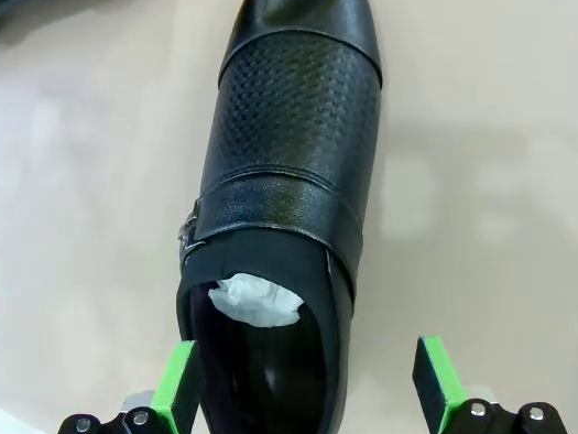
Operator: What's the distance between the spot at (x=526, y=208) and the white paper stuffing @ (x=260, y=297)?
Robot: Roughly 5.9 in.
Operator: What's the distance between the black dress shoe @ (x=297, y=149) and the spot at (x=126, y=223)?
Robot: Roughly 6.3 in.
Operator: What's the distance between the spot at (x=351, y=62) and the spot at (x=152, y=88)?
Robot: Roughly 5.5 in.
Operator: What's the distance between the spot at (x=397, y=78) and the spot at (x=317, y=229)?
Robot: Roughly 4.3 in.
